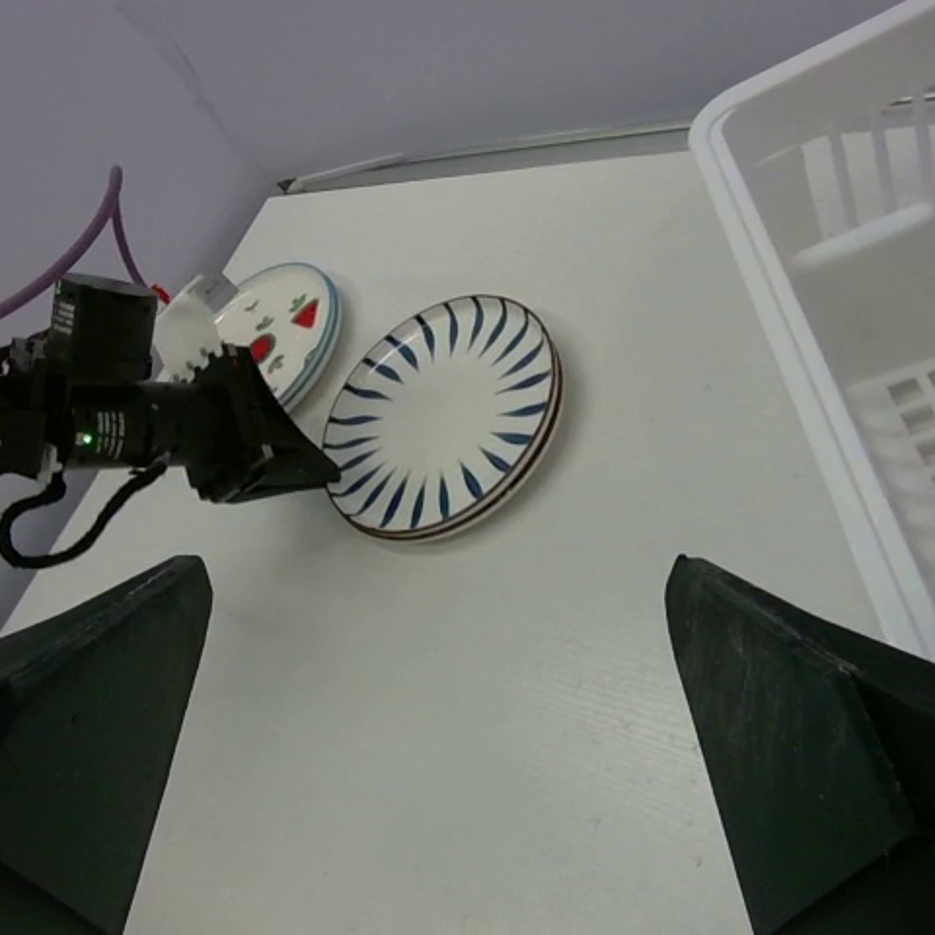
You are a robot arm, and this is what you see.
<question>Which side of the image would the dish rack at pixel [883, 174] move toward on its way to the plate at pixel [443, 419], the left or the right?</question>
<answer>left</answer>
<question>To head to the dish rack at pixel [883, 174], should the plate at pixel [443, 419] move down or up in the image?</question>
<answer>up</answer>
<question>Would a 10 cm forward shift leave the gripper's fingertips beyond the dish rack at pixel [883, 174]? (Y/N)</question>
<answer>N</answer>
